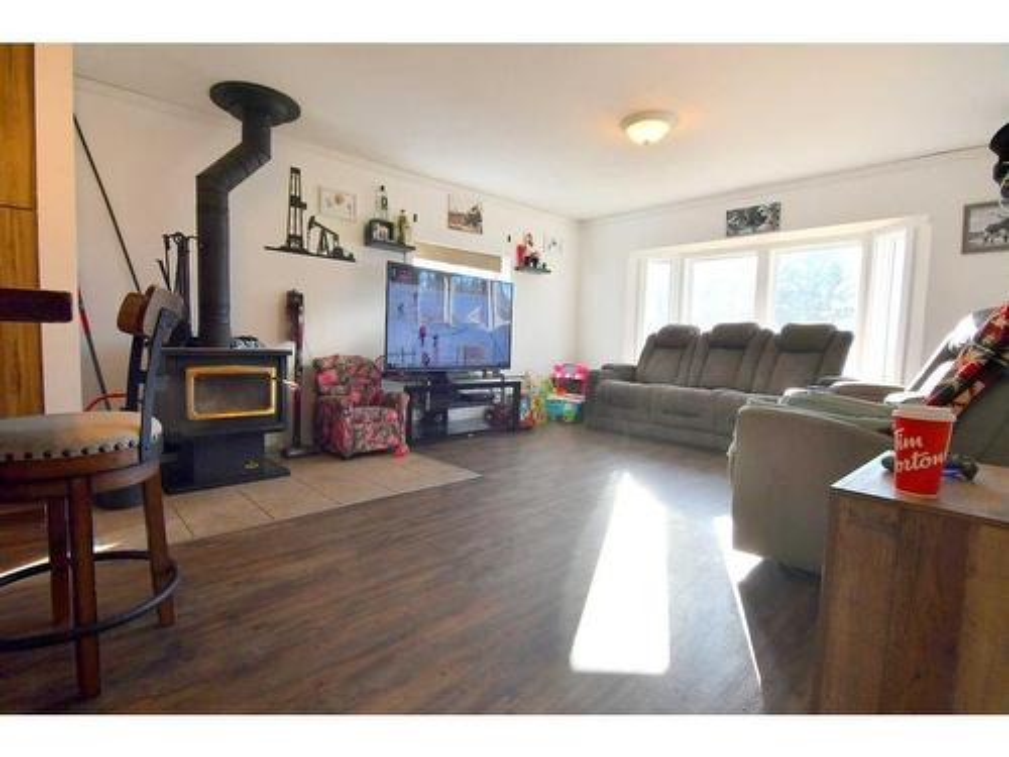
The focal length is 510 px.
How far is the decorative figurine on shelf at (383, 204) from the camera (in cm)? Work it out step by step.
Endpoints: (382, 184), (382, 219)
True size ≈ 27.1 cm
Size in pixels = 219 − 184 = 35 px
Distance from the camera = focal length × true size / size in pixels = 510 × 27.1 / 35 = 394.9 cm
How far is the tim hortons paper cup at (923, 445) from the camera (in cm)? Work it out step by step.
Endpoints: (923, 404), (923, 496)
True size ≈ 16.3 cm
Size in pixels = 496 − 404 = 92 px
Distance from the camera = focal length × true size / size in pixels = 510 × 16.3 / 92 = 90.4 cm
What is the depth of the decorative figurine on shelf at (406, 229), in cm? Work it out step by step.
Endpoints: (405, 210), (404, 247)
True size ≈ 29.5 cm
Size in pixels = √((405 − 404)² + (247 − 210)²) = 37 px
Distance from the camera = focal length × true size / size in pixels = 510 × 29.5 / 37 = 406.6 cm
